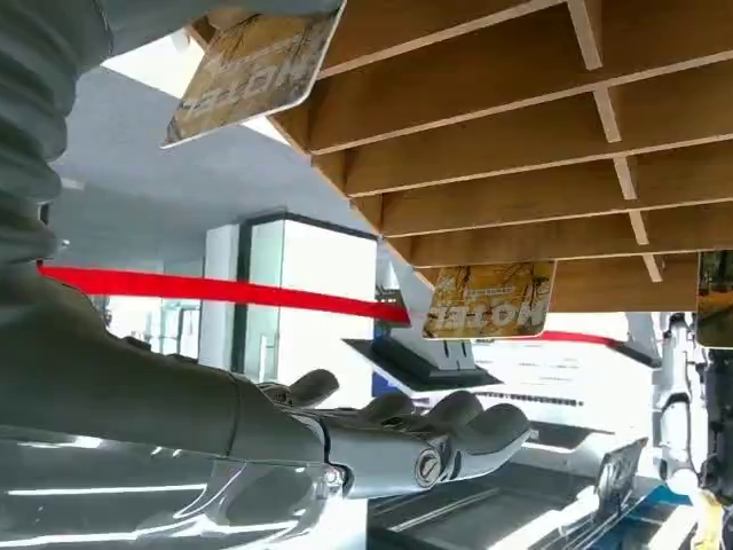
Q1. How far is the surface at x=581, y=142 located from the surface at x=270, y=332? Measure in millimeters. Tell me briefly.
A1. The Euclidean distance from the surface at x=581, y=142 to the surface at x=270, y=332 measures 3354 mm.

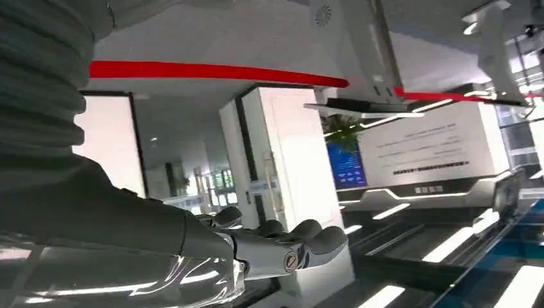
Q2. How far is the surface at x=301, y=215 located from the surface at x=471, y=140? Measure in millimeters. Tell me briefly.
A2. The Euclidean distance from the surface at x=301, y=215 to the surface at x=471, y=140 measures 5140 mm.

